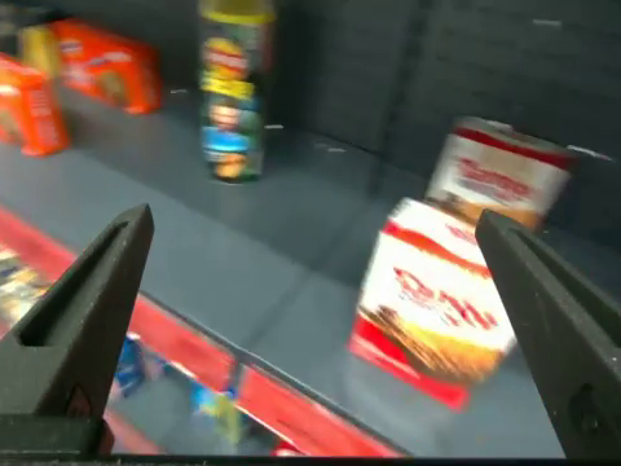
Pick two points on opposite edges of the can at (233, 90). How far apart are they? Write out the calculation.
True span ~ 7.0 cm
Endpoints: (202, 90), (265, 91)
Span in the image = sqrt((265 - 202)**2 + (91 - 90)**2) = 63 px
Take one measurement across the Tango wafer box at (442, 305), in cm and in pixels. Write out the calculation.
True span ~ 10.7 cm
Endpoints: (369, 265), (512, 344)
Span in the image = sqrt((512 - 369)**2 + (344 - 265)**2) = 163 px
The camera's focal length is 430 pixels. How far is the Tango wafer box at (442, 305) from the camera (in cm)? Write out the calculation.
Depth = focal length * true span / span in the image = 430 * 10.7 / 163 = 28.2 cm
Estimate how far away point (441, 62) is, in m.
0.43
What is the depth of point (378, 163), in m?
0.54
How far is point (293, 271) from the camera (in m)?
0.44
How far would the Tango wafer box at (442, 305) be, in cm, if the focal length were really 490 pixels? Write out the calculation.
Depth = focal length * true span / span in the image = 490 * 10.7 / 163 = 32.2 cm
